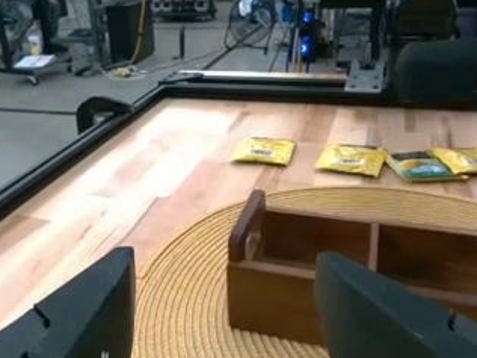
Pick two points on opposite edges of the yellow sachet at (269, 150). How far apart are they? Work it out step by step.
Real span: about 6.3 cm
Endpoints: (237, 148), (292, 153)
Apparent span = sqrt((292 - 237)^2 + (153 - 148)^2) = 55 px
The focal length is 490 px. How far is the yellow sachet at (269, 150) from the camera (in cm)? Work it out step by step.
Depth = focal length * real span / apparent span = 490 * 6.3 / 55 = 56.1 cm
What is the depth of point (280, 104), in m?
0.705
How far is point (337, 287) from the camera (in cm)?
9.5
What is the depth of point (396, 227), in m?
0.323
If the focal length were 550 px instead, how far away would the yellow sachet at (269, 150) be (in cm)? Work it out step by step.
Depth = focal length * real span / apparent span = 550 * 6.3 / 55 = 63.0 cm
